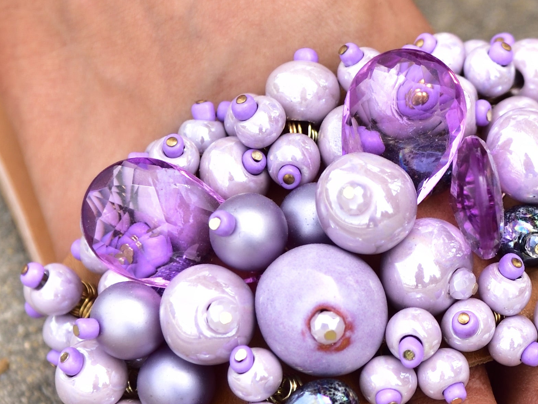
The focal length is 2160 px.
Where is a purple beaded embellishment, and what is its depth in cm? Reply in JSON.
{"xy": [407, 114], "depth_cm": 36.7}
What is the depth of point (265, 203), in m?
0.368
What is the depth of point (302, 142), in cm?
37.4
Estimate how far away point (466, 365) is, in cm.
36.9
